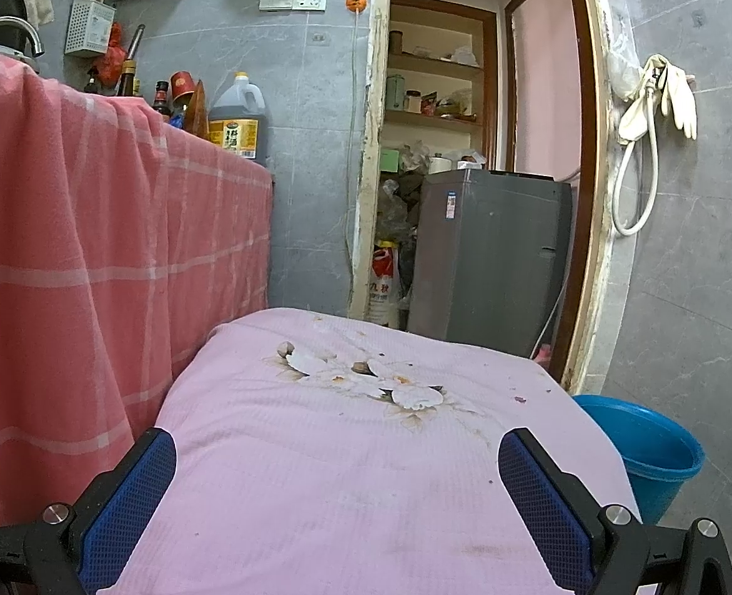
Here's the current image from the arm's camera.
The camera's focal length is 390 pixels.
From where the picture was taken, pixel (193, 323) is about 41 centimetres away.
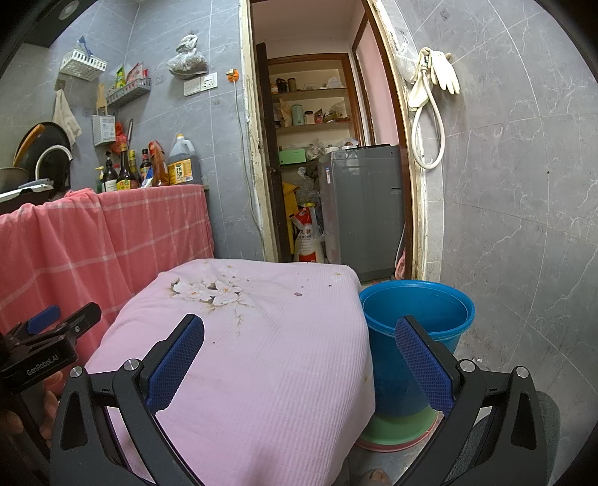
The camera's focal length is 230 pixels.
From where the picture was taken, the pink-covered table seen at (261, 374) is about 22 centimetres away.
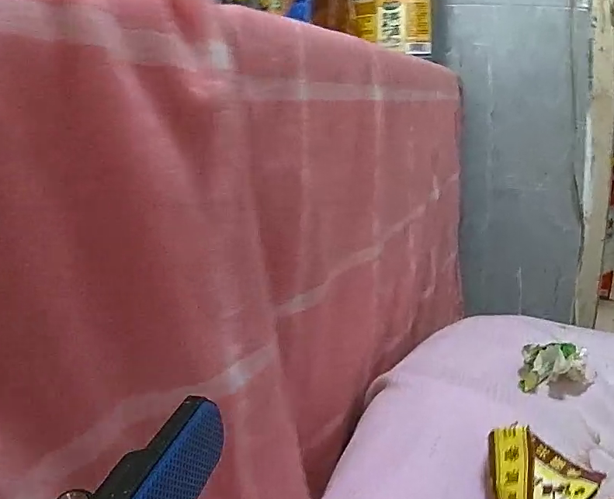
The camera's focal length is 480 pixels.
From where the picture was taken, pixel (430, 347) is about 35 centimetres away.
